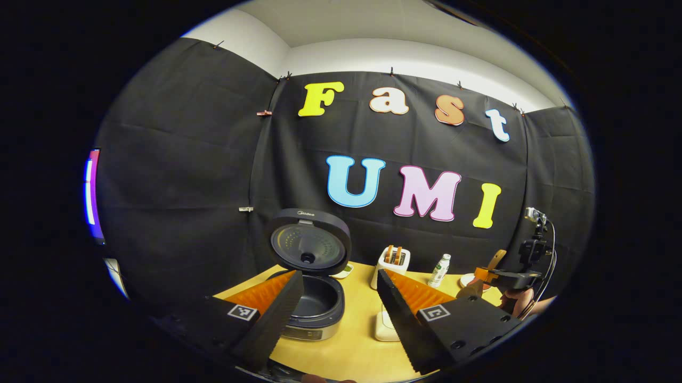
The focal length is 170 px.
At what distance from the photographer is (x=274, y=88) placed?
102.7cm

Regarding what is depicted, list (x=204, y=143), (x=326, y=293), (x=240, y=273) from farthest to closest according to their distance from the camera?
(x=240, y=273)
(x=204, y=143)
(x=326, y=293)

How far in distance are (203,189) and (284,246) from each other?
653 millimetres

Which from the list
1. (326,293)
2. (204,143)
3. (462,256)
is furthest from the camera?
(462,256)

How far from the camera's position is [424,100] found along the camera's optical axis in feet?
2.661

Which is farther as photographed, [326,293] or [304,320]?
[326,293]

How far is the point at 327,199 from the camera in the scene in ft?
3.293

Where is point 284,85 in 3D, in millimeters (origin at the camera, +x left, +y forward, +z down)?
(448, 1027, -972)

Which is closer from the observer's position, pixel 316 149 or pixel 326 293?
pixel 326 293

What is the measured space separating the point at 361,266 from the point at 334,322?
61.1 cm

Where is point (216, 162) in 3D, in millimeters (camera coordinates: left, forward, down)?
(697, 749, -201)

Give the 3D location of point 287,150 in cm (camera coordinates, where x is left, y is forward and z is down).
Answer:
(34.7, 102.7, -31.8)

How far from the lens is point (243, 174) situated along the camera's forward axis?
0.972 metres

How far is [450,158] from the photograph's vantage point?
0.810 meters

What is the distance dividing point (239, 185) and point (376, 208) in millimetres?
859

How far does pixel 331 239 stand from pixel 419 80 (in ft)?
3.887

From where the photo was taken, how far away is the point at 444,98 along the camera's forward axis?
0.770 metres

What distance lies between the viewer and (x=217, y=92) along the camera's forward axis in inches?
23.47

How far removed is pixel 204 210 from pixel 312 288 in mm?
733

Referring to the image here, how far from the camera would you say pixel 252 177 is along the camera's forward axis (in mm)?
1041

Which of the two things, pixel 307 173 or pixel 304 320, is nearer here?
pixel 304 320

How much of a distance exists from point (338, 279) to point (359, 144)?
0.821 m

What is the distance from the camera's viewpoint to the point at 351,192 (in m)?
0.970
